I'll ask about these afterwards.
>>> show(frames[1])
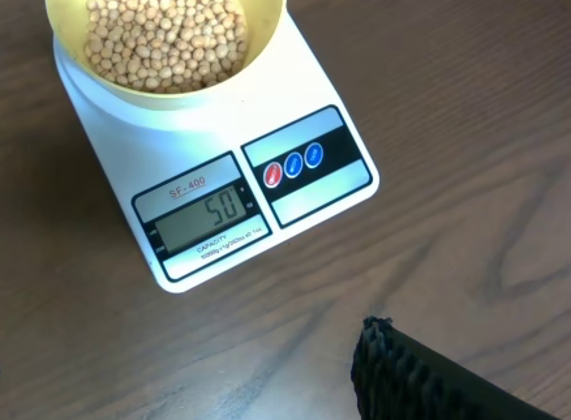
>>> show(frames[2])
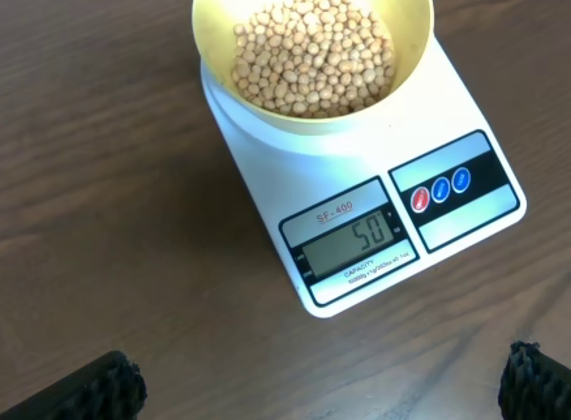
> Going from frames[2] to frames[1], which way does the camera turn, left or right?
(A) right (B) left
A
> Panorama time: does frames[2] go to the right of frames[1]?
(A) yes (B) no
B
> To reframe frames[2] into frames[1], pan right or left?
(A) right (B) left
A
